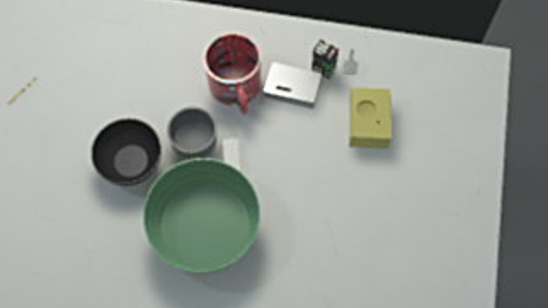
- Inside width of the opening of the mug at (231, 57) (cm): 7.3
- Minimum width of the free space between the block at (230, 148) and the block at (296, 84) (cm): 7.9
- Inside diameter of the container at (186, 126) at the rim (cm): 6.2
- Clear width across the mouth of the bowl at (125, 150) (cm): 9.2
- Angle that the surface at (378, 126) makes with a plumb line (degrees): 88
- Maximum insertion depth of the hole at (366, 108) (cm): 0.7
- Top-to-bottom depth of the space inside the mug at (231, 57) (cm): 7.0
